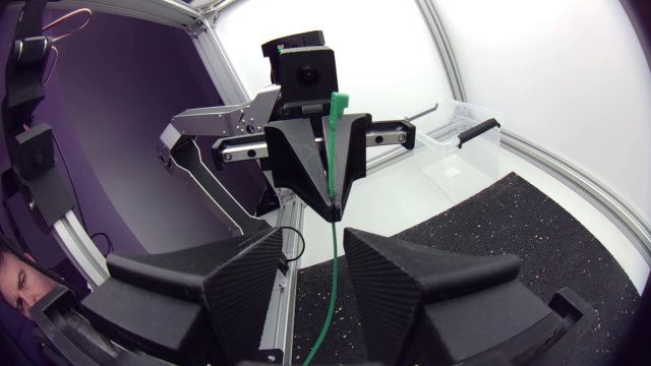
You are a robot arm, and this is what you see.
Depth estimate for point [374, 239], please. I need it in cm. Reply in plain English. 7.7 cm.
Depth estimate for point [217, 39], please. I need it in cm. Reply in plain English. 62.9 cm.
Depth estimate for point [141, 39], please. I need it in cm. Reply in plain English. 146.7 cm.
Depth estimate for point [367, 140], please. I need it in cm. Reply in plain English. 17.5 cm.
